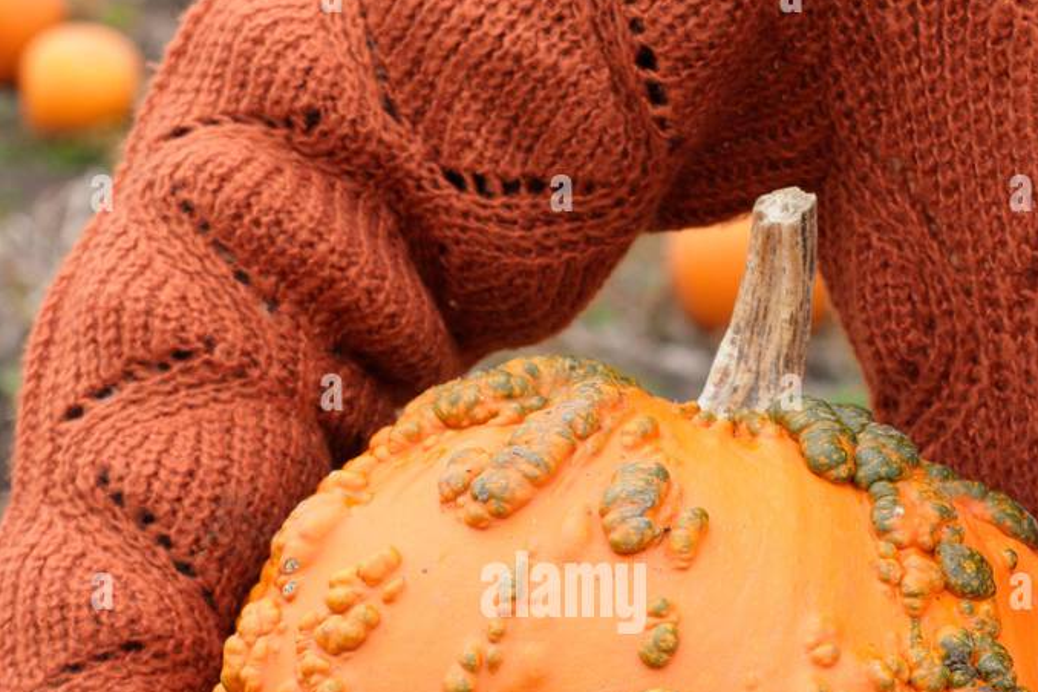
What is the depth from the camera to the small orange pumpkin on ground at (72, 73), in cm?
562.5
